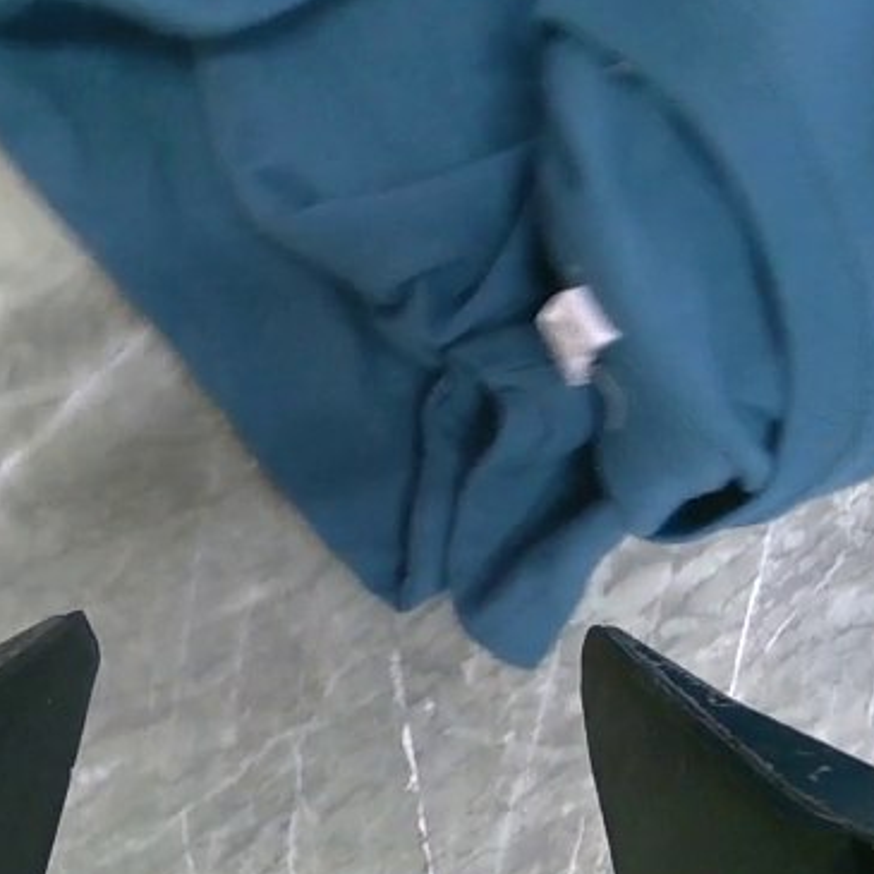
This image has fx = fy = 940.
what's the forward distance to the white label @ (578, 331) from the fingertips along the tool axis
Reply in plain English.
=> The white label @ (578, 331) lies ahead of the gripper tips, along the gripper axis, by 8 centimetres.
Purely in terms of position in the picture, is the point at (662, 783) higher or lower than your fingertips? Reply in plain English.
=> The point at (662, 783) is lower in the picture.
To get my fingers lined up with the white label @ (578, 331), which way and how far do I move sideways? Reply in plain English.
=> Measured left/right from the fingertips, the white label @ (578, 331) sits 5 centimetres to the right.
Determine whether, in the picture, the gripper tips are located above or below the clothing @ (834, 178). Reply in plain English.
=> In the picture, the gripper tips are below the clothing @ (834, 178).
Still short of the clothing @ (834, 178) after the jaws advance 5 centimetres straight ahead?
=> yes
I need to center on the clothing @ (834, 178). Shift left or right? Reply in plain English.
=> The clothing @ (834, 178) is positioned to the gripper's right.
